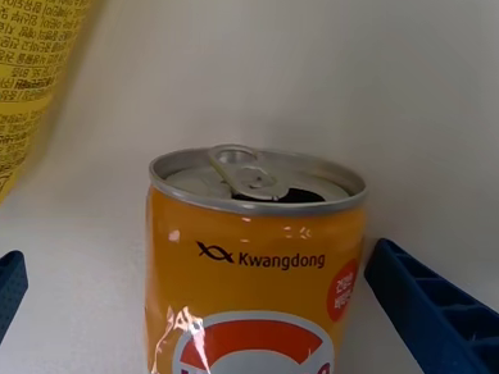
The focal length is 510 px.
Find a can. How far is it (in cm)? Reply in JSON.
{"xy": [249, 343], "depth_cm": 9.9}
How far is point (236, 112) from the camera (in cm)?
15.1
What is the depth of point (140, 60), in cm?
16.3
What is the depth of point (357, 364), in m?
0.144
